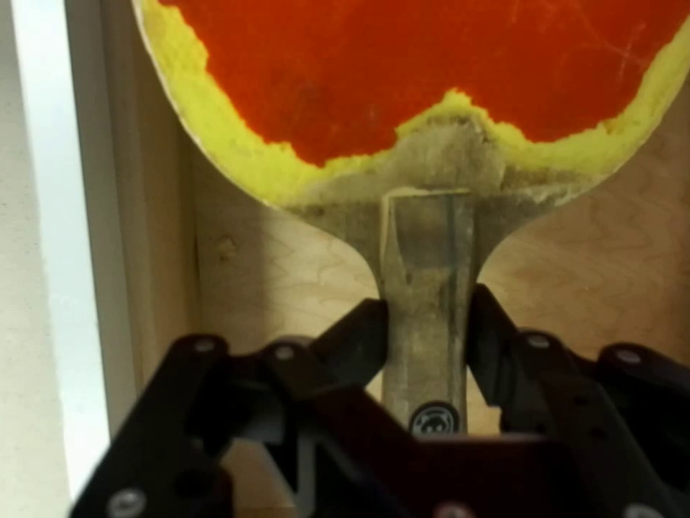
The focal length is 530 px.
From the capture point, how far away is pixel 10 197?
30.8cm

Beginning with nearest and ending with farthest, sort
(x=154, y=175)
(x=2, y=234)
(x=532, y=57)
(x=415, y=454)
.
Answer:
(x=415, y=454) < (x=532, y=57) < (x=154, y=175) < (x=2, y=234)

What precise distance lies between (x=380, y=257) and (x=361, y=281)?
0.185m

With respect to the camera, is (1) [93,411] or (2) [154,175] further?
(2) [154,175]

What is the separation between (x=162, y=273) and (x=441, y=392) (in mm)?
150

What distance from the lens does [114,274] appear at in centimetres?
20.1

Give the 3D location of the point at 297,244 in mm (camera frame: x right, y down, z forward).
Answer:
(-30, -9, 325)

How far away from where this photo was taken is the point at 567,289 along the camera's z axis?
34.5 centimetres

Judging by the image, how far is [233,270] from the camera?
32.5 centimetres

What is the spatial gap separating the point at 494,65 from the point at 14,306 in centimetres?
32.1

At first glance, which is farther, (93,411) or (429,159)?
(93,411)

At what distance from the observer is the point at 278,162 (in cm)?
13.6

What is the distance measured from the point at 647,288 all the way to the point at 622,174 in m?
0.077

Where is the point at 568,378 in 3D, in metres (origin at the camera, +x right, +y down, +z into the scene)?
(0.044, 0.024, 0.106)

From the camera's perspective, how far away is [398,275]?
147mm

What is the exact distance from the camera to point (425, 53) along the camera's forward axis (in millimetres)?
129

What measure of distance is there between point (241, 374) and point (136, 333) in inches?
4.86

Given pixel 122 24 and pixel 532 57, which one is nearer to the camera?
pixel 532 57

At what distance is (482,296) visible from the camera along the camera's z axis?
157 mm

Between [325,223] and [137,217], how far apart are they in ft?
0.348

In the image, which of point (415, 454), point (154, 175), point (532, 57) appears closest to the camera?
point (415, 454)

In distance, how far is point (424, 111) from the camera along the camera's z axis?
13.4 centimetres

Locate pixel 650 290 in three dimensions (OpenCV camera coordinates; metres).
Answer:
(0.196, 0.020, 0.348)
